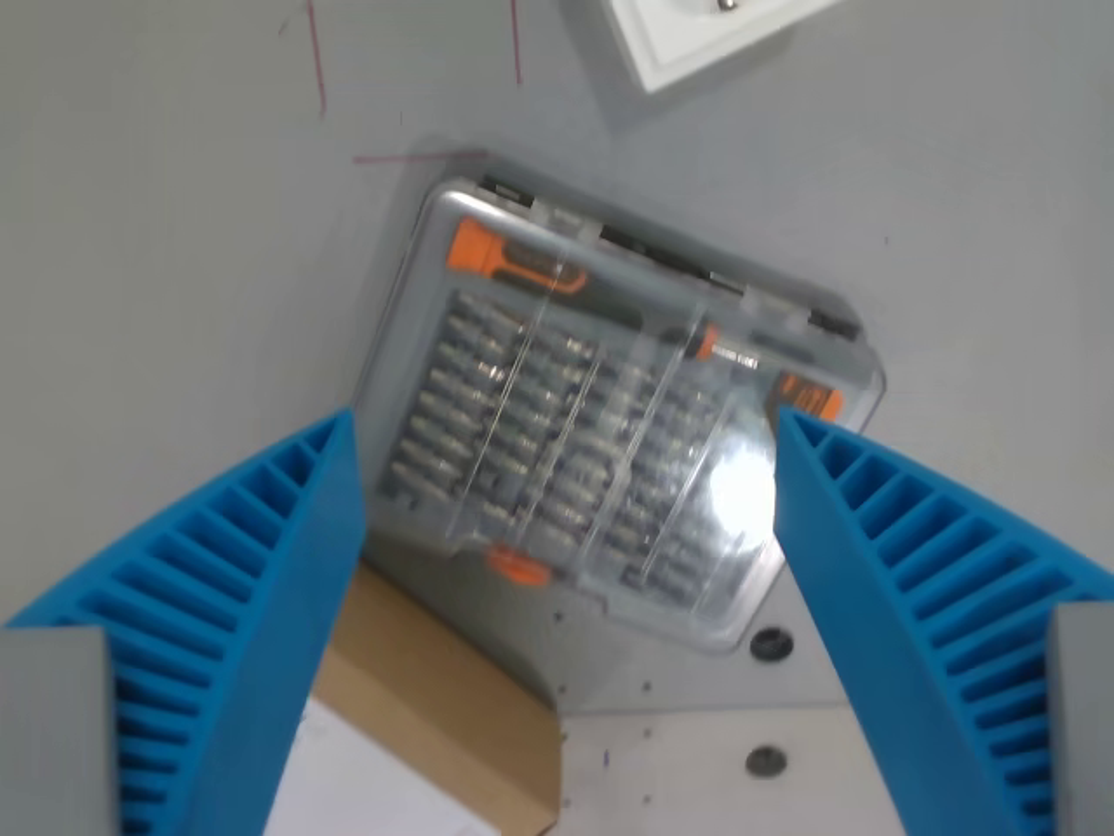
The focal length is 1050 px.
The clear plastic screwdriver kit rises 0.025 metres from the table.
